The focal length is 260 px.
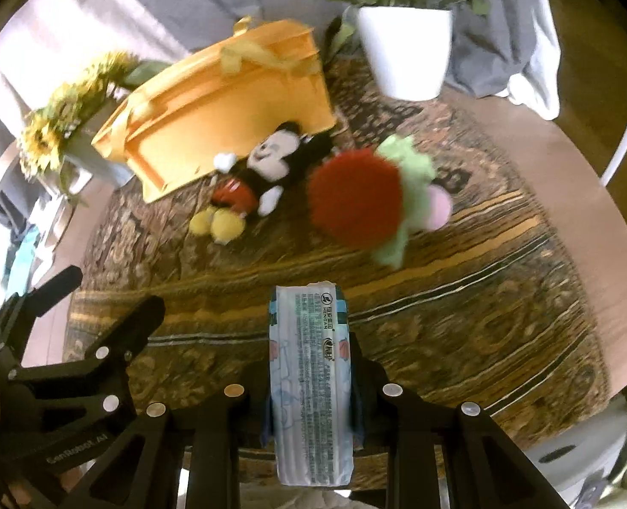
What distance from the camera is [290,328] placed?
0.082 m

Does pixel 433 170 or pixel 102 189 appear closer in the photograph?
pixel 433 170

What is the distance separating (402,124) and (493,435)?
0.341 metres

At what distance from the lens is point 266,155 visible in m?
0.244

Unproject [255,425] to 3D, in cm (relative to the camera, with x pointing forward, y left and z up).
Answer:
(6.4, 1.7, -5.0)

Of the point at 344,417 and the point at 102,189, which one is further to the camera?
the point at 102,189

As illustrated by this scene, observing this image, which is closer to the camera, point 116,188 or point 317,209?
point 317,209

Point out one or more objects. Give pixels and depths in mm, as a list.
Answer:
- tissue pack [310,387]: 76 mm

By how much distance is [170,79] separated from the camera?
7.92 inches

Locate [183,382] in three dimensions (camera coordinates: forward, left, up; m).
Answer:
(0.195, 0.117, -0.113)

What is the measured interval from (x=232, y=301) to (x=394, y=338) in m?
0.141

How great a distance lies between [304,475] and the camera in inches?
2.55

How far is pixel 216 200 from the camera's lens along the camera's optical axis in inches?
9.73

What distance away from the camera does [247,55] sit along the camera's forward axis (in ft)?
0.643

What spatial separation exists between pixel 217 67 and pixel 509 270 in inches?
13.15

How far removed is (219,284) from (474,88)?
0.468m

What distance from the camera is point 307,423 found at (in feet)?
0.235

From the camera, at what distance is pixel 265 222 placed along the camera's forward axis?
0.261 m
